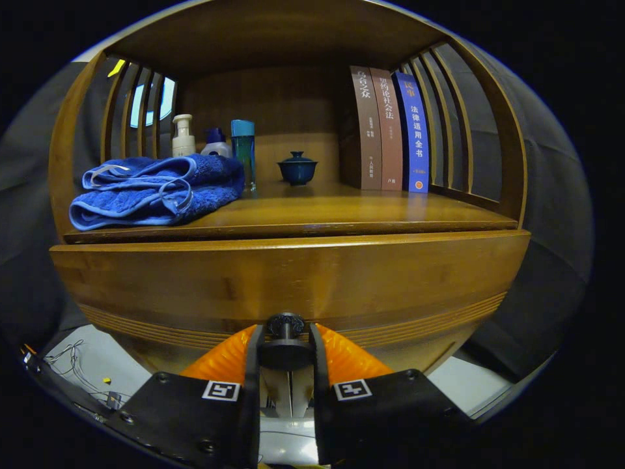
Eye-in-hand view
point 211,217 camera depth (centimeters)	16.0
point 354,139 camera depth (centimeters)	32.6
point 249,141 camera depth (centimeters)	31.1
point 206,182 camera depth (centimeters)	18.8
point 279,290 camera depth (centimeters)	12.1
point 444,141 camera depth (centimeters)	27.5
